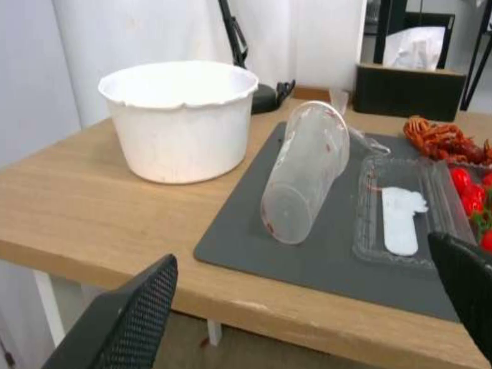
* **the cup at [312, 159] breadth:** 6.9 centimetres
* **the white tub distance from lens:** 36.6 centimetres
* **depth reading for the cup at [312, 159]:** 32.9 centimetres
